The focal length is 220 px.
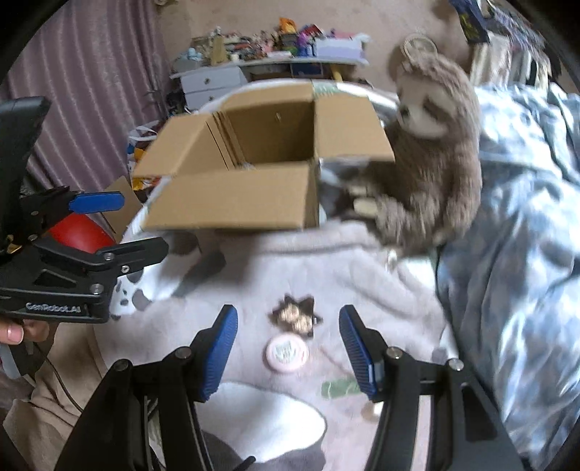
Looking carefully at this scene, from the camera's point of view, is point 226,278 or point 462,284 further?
point 226,278

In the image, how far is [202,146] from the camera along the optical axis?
0.30 metres

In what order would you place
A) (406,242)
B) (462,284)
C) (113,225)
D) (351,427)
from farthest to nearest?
1. (113,225)
2. (406,242)
3. (462,284)
4. (351,427)

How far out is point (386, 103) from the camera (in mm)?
498

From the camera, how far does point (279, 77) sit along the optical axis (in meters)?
1.39

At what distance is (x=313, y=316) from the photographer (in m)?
0.28

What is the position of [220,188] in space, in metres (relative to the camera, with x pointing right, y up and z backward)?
(-0.064, 0.052, -0.194)

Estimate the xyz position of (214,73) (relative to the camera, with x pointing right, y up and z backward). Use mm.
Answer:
(-550, 1253, -1194)

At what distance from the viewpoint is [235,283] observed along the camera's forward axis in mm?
305

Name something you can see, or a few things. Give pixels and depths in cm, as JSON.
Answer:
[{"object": "dark bow-shaped hair clip", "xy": [295, 315], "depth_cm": 27.8}, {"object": "fleece blanket", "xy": [347, 275], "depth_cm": 30.3}, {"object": "plush sloth", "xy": [431, 152], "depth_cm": 22.5}, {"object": "small round pink tin", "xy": [287, 353], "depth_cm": 25.0}]

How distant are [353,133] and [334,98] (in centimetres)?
10.5

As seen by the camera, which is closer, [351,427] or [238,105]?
[351,427]

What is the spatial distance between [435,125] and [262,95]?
290 mm

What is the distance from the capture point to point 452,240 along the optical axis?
0.26 m

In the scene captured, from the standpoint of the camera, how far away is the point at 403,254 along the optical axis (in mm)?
322

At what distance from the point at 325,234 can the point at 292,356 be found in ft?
0.60

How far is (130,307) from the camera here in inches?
10.98

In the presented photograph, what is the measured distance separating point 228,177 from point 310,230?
174 mm
